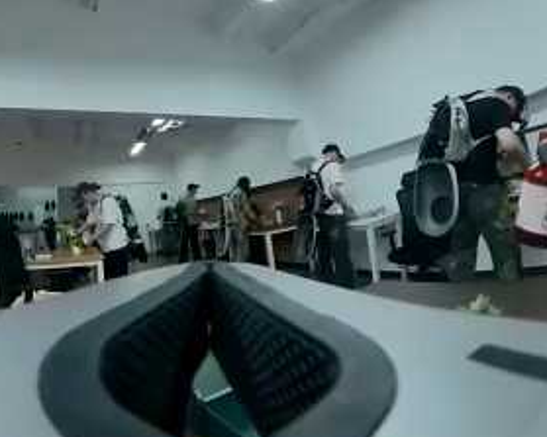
1. Find the distance between pixel (202, 130) and pixel (126, 12).
[a] 8.81 m
[b] 14.85 m
[c] 3.10 m
[d] 5.23 m
[c] 3.10 m
2. Pixel (197, 134) is less than 13 m from camera, true?
[a] No
[b] Yes
[b] Yes
3. Depth of pixel (79, 22) from the viewer?
[a] 9.76 m
[b] 4.56 m
[c] 2.13 m
[d] 20.87 m
[c] 2.13 m
4. Figure out the depth difference between pixel (316, 67) and the closer pixel (126, 12)
[a] 2.38 m
[b] 1.14 m
[b] 1.14 m
5. How far from the camera would you say pixel (189, 38) is?
[a] 1.32 m
[b] 2.89 m
[c] 1.96 m
[d] 4.27 m
[b] 2.89 m
6. I'd like the distance from the camera to pixel (202, 130).
[a] 12.03 m
[b] 5.47 m
[c] 26.46 m
[b] 5.47 m
